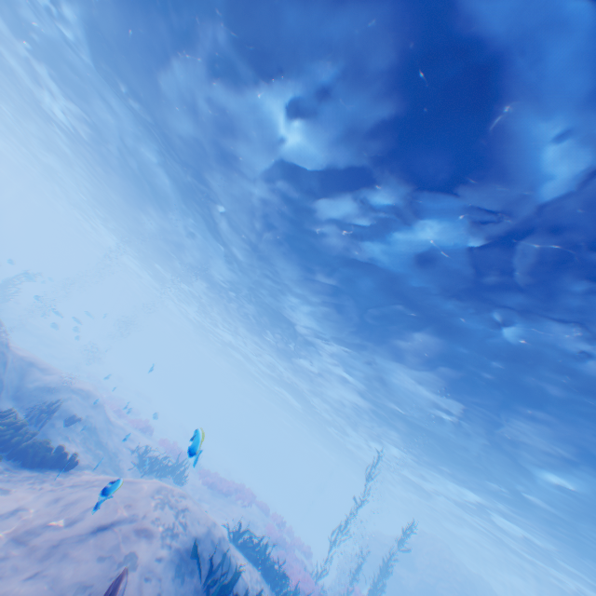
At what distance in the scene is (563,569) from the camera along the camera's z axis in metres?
21.9

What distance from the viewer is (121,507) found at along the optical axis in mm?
6777

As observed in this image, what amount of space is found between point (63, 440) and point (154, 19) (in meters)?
14.6

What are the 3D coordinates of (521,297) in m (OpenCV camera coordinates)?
(6.31, -0.01, 8.39)

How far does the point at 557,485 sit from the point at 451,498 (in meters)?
16.0

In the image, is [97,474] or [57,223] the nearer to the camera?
[97,474]

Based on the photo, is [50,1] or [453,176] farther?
[50,1]

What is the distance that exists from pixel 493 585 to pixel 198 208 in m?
69.2

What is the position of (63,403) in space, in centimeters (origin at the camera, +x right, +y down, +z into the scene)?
(-938, 423, 1194)

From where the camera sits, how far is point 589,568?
18922 millimetres

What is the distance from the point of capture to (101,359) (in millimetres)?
42188

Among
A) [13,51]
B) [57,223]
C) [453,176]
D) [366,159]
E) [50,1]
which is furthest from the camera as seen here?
[57,223]

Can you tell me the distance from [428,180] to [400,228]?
1.85 m

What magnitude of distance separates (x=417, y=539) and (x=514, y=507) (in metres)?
16.7

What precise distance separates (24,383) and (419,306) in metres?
14.9

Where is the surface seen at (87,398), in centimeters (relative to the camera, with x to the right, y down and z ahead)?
(-958, 455, 1354)

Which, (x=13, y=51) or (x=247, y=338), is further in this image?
(x=247, y=338)

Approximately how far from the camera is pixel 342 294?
46.5ft

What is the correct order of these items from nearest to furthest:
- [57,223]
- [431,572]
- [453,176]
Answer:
1. [453,176]
2. [431,572]
3. [57,223]

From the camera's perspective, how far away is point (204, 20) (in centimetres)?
844

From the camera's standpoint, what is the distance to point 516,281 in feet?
26.8

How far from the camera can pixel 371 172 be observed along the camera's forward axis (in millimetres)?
8570

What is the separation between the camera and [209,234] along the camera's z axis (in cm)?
1892
